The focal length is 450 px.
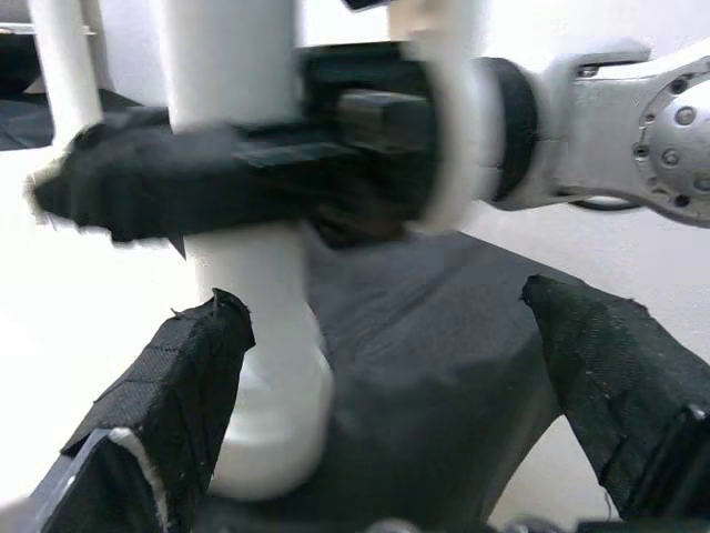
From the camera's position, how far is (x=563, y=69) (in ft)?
0.512

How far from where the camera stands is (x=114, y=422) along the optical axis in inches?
2.43

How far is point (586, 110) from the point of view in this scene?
15.7cm

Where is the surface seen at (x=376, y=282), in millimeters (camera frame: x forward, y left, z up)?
(374, -15, -14)

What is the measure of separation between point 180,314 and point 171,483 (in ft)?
0.103

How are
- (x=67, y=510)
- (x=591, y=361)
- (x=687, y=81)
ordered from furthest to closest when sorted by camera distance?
(x=687, y=81)
(x=591, y=361)
(x=67, y=510)

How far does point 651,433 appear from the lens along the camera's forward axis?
6.5cm

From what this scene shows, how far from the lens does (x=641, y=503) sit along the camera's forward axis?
6.7cm

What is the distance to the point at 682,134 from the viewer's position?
141mm

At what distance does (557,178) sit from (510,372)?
17.4 centimetres

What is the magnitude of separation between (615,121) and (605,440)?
0.398 ft

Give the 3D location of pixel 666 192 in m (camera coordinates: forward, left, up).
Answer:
(0.152, -0.105, 0.025)

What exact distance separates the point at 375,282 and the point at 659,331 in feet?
0.982

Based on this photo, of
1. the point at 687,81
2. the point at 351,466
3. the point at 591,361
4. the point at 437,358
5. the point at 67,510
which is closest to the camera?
the point at 67,510

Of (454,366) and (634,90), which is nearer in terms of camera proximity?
(634,90)

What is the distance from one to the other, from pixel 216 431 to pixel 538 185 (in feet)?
0.464

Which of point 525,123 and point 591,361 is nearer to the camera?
point 591,361

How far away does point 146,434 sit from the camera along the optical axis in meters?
0.062

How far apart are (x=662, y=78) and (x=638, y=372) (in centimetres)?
12.0

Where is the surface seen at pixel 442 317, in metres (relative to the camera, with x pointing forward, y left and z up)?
(0.345, -0.064, -0.039)

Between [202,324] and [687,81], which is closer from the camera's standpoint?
[202,324]

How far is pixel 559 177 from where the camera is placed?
0.549 ft

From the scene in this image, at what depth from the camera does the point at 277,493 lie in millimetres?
201
